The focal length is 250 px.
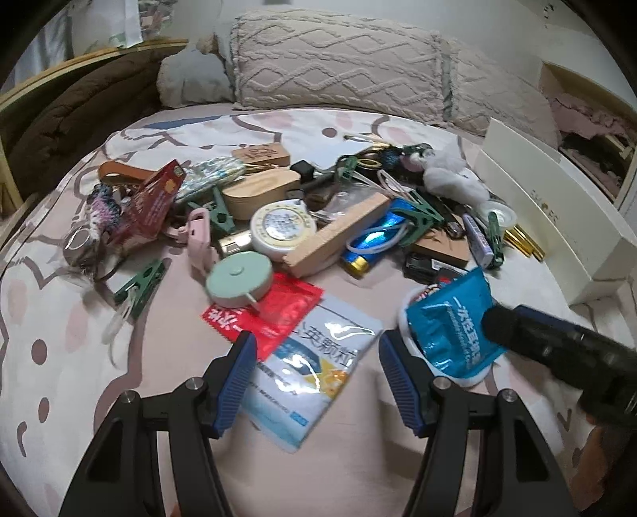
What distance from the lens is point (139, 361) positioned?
11.9cm

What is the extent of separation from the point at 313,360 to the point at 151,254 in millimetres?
163

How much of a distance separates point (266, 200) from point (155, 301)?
12.8 cm

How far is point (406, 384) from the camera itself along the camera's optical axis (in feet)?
0.258

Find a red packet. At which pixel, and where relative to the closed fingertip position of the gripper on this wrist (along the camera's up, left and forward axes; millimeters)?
(275,313), offset (9, 25, 21)

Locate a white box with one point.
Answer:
(557, 207)

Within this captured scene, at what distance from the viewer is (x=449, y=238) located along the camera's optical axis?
198mm

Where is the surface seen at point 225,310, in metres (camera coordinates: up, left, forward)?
(-0.025, 0.060, 0.153)

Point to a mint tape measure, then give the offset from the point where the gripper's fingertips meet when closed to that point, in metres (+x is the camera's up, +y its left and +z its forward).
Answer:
(238, 278), offset (0.031, 0.051, 0.027)

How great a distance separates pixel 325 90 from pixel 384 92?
179 millimetres

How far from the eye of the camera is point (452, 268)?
179mm

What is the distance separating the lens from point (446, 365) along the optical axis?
0.121m

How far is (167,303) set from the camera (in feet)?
0.501

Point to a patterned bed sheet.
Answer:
[59,318]

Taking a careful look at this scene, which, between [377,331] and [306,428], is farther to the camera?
[377,331]

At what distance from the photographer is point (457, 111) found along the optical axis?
0.584 m

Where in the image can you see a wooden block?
(339, 235)

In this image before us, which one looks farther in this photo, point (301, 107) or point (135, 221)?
point (301, 107)

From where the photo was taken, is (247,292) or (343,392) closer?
(343,392)

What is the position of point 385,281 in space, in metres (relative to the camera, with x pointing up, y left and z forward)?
(-0.007, -0.052, 0.181)

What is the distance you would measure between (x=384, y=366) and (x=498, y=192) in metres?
0.372

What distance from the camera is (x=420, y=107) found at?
1.932ft
